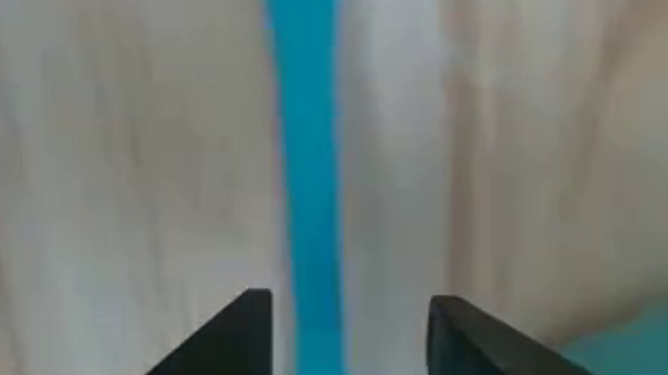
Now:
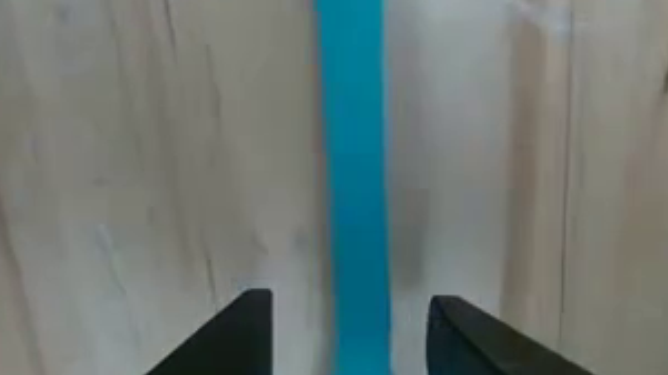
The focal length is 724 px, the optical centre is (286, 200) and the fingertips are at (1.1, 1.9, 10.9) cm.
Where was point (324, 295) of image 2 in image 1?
[285, 309]
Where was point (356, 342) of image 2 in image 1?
[313, 350]
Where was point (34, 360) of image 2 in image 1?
[20, 374]
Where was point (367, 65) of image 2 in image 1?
[322, 108]
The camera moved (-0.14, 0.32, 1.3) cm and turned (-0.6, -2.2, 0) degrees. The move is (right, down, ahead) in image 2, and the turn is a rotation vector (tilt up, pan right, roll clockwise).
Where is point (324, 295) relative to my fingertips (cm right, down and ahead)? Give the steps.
Same point in image 1: (285, 309)
Lens distortion: small
Without the rotation = (285, 309) rotated by (0.6, 2.2, 0) degrees = (313, 301)
Parallax in x = 313 − 324 = -11 px
Pixels from centre = 313 − 286 = 27 px
Depth = (focal length × move right − pixels from centre × move ahead) ÷ parallax = (724 × (-0.14) − 27 × 1.3) ÷ (-11) = (-101.36 − 35.1) ÷ (-11) = -136.46 ÷ (-11) = 12.4 cm
Right of the camera = (x − centre x) × depth ÷ focal length = (324 − 286) × 12.4 ÷ 724 = 0.7 cm
Down from the camera = (y − centre y) × depth ÷ focal length = (295 − 200) × 12.4 ÷ 724 = 1.6 cm
From the fingertips = (right, down, depth) − fingertips = (0.7, 1.6, 12.4) − (1.1, 1.9, 10.9) = (-0.4, -0.3, 1.5) cm
Between the fingers? maybe
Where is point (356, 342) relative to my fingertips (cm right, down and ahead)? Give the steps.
Same point in image 1: (313, 350)
Lens distortion: small
Without the rotation = (313, 350) rotated by (0.6, 2.2, 0) degrees = (341, 342)
Parallax in x = 341 − 356 = -15 px
Pixels from centre = 341 − 286 = 55 px
Depth = (focal length × move right − pixels from centre × move ahead) ÷ parallax = (724 × (-0.14) − 55 × 1.3) ÷ (-15) = (-101.36 − 71.5) ÷ (-15) = -172.86 ÷ (-15) = 11.5 cm
Right of the camera = (x − centre x) × depth ÷ focal length = (356 − 286) × 11.5 ÷ 724 = 1.1 cm
Down from the camera = (y − centre y) × depth ÷ focal length = (342 − 200) × 11.5 ÷ 724 = 2.3 cm
From the fingertips = (right, down, depth) − fingertips = (1.1, 2.3, 11.5) − (1.1, 1.9, 10.9) = (0.0, 0.4, 0.6) cm
Between the fingers? yes
